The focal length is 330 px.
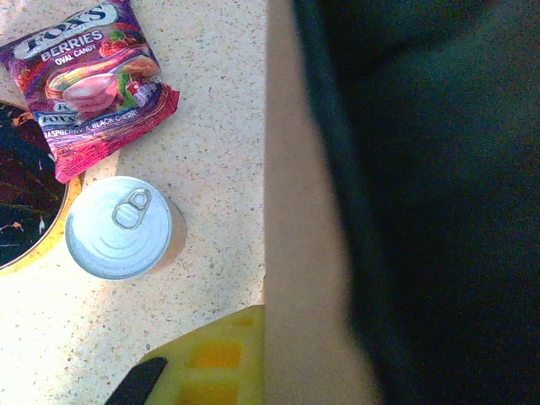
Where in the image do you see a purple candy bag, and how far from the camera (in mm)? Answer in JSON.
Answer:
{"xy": [89, 84], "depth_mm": 281}

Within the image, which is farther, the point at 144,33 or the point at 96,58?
the point at 144,33

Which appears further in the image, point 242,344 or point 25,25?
point 25,25

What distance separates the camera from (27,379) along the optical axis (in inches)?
10.46

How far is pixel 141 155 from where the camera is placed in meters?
0.307

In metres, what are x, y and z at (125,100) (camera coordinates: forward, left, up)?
(0.277, 0.123, 0.086)

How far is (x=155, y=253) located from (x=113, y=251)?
29 millimetres

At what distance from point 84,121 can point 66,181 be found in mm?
53

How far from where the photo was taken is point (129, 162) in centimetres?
30.5

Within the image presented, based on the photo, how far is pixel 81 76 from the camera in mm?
279

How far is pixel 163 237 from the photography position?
0.775 ft

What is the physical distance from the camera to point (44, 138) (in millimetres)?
281

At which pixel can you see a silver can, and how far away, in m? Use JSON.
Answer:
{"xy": [118, 229], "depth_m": 0.235}

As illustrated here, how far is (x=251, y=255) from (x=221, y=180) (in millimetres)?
75

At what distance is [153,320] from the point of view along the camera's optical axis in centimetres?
28.2

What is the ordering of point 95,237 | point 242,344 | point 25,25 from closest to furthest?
point 242,344, point 95,237, point 25,25

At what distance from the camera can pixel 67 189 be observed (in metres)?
0.275

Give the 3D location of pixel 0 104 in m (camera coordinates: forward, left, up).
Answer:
(0.283, 0.235, 0.085)
